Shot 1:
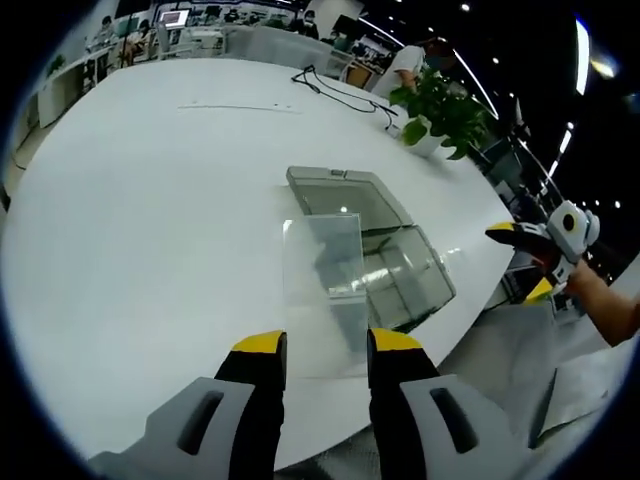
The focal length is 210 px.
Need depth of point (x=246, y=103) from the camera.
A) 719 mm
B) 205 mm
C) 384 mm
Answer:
C) 384 mm
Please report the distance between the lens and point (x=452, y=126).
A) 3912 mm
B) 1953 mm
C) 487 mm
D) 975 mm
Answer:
C) 487 mm
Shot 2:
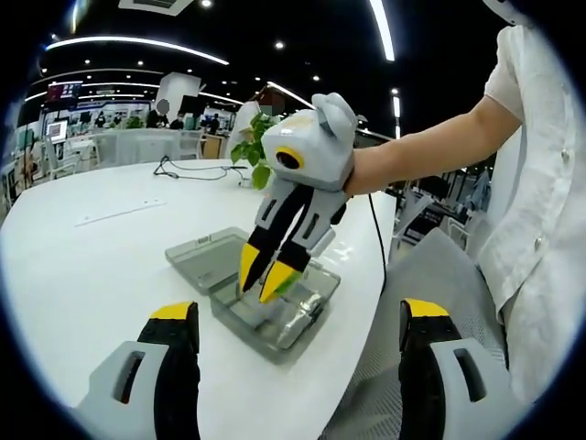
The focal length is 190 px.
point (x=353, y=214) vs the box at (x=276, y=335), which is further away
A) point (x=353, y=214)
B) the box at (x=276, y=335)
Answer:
A) point (x=353, y=214)
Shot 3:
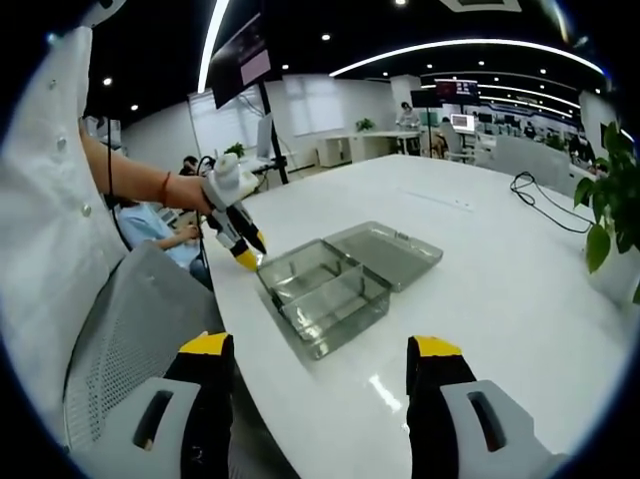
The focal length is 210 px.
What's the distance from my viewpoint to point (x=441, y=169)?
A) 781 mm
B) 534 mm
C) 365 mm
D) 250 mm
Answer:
A) 781 mm
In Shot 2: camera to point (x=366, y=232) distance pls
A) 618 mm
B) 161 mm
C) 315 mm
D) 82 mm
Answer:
A) 618 mm
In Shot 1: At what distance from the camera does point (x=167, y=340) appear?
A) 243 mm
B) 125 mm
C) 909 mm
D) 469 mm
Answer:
B) 125 mm
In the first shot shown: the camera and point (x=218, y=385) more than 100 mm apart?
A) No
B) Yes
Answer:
A) No
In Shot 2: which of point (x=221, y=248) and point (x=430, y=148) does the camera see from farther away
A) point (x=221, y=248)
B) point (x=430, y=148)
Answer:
A) point (x=221, y=248)
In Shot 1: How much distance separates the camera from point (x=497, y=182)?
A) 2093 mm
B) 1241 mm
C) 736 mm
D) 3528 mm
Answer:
D) 3528 mm
